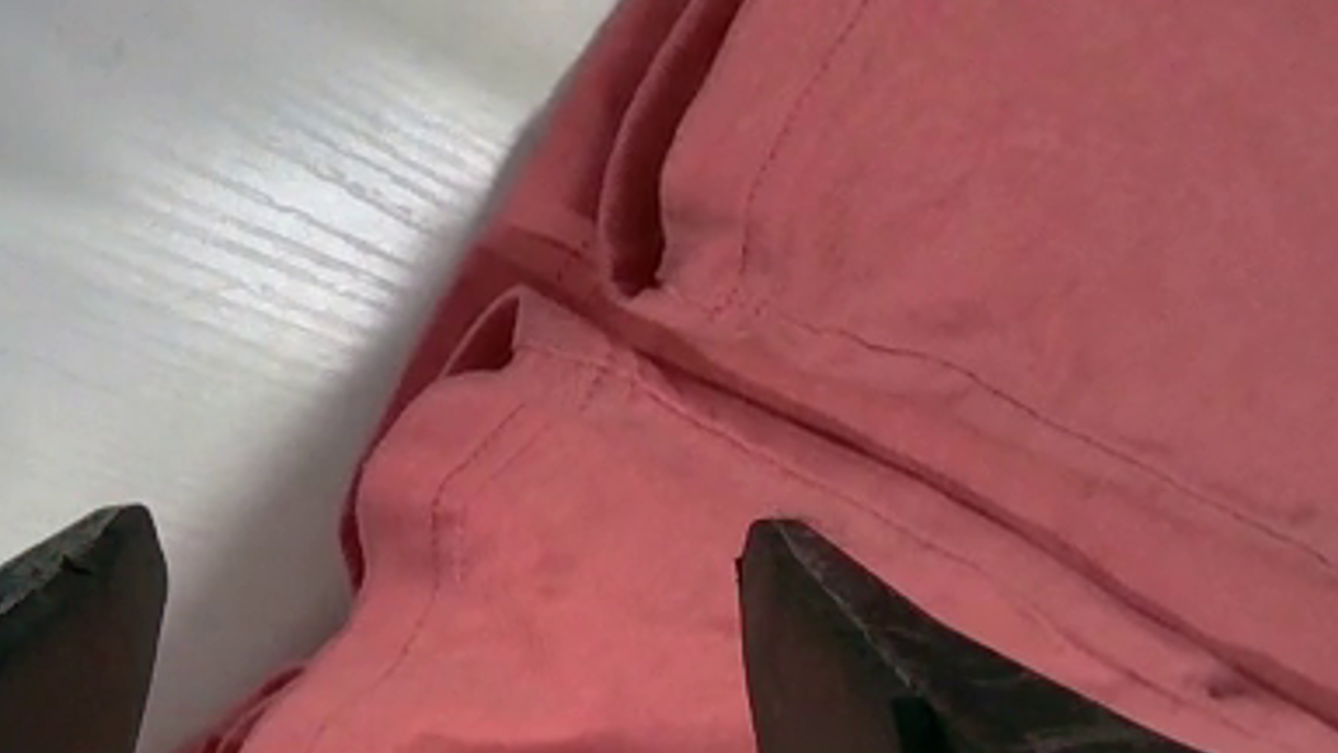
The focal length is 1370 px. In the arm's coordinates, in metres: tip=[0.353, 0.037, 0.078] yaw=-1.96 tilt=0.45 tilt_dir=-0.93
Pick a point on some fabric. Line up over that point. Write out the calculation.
Fabric: pixel (1081, 196)
Where the gripper would land: (360, 310)
Gap right in the picture ≈ 0.112 m
Gap up in the picture ≈ 0.011 m
Picture right, in the arm's axes = (cos(yaw), sin(yaw)) = (cos(-1.96), sin(-1.96)) = (-0.379, -0.925)
Picture up, in the arm's axes = (-sin(yaw), cos(yaw)) = (0.925, -0.379)
Move = gap right * picture right + gap up * picture up = 0.112 * (-0.379, -0.925) + 0.011 * (0.925, -0.379) = (-0.032, -0.108) m
New position = tip + move = (0.353, 0.037) + (-0.032, -0.108) = (0.321, -0.071) m
Length of the move = sqrt((-0.032)^2 + (-0.108)^2) = 0.113 m
Lined up before moving (within 0.02 m)? 0.113 >= 0.02, so no
